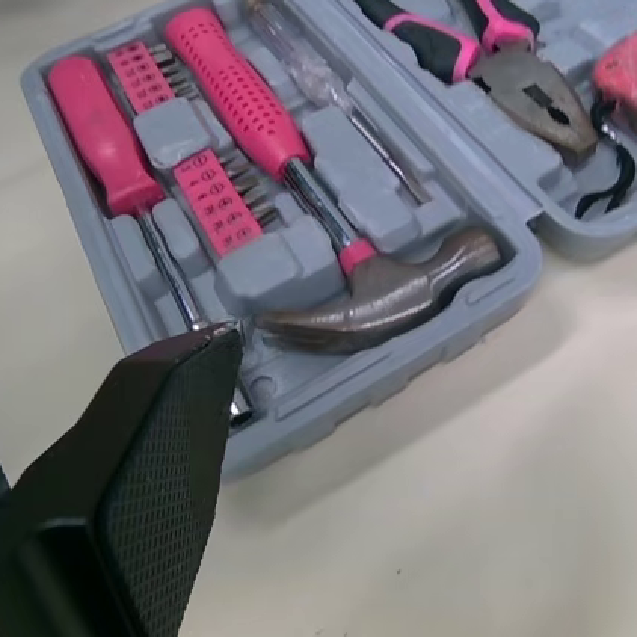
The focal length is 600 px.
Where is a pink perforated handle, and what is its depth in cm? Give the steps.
Position in the image: (100, 130)
Endpoints: (78, 148), (127, 123)
Apparent size = √((127 − 78)² + (148 − 123)²) = 55 px
Real size ≈ 2.0 cm
Depth = focal length × real size / apparent size = 600 × 2.0 / 55 = 21.8 cm
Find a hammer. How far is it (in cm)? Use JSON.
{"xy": [394, 296], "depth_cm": 17.6}
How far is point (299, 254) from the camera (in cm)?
18.8
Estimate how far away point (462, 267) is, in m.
0.18
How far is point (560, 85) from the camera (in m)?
0.21
